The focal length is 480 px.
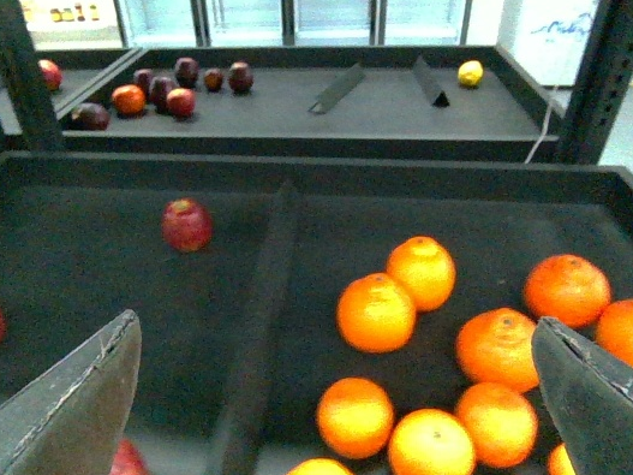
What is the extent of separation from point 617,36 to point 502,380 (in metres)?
0.60

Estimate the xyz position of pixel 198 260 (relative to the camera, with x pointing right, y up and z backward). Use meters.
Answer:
(-0.189, -0.036, -0.763)

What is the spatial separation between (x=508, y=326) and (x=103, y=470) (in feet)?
1.66

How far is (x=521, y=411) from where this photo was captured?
1.529ft

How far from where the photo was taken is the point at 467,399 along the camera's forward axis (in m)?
0.49

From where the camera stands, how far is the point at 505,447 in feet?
1.48

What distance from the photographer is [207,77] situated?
1.43 meters

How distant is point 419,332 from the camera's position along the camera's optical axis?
631mm

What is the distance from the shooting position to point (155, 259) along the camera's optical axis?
30.22 inches

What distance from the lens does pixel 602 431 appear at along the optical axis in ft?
0.27

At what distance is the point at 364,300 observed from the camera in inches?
22.53

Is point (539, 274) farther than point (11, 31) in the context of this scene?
No

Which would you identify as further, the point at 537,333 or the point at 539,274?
the point at 539,274

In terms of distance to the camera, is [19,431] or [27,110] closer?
[19,431]

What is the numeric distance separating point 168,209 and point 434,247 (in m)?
0.42

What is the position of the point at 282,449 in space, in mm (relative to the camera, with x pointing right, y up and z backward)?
(-35, -218, -497)

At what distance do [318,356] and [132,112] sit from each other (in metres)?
0.97
